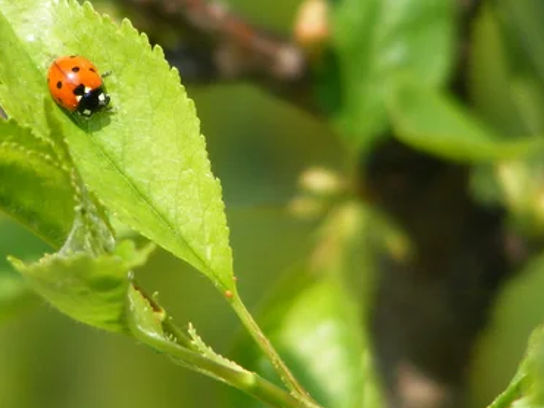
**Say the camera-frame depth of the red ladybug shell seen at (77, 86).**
Looks like 18.4cm.

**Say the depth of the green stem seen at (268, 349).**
Looks like 17.4cm.

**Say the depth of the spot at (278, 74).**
Looks like 26.6cm.

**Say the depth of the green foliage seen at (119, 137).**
Looks like 18.2cm.

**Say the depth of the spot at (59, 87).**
Looks like 18.2cm.

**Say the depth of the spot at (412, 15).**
Looks like 26.1cm.

